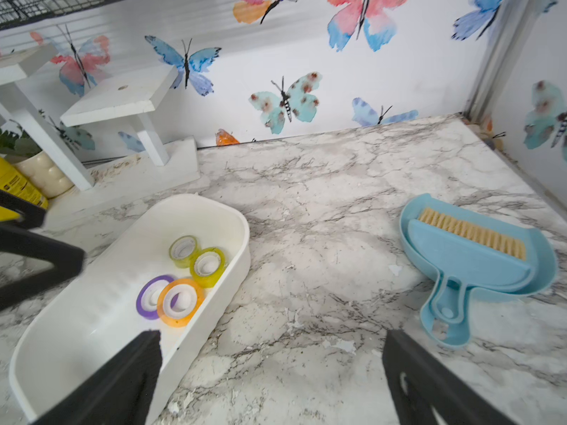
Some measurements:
Do we move right or left to line up with the purple tape roll at [146, 309]?
Answer:
The purple tape roll at [146, 309]? left.
From the wrist camera view, is the orange tape roll at [175, 315] on the gripper's left side? Yes or no?
Answer:
Yes.
What forward advance puts the fingertips level with the purple tape roll at [146, 309]?
Answer:
About 15 cm.
